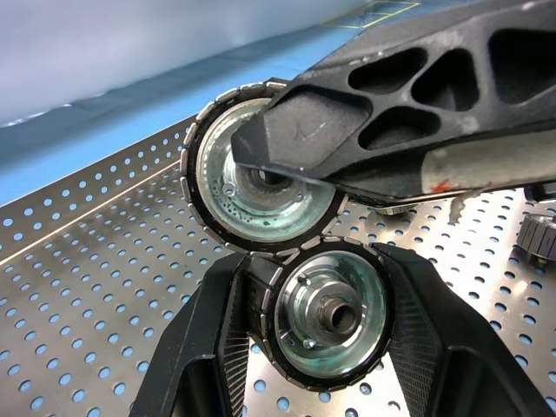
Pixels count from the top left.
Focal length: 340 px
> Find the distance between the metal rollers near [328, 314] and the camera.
Somewhere near 3.0 in.
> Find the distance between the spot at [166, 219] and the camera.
Somewhere near 11.5 in.
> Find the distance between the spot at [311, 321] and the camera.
Somewhere near 3.0 in.
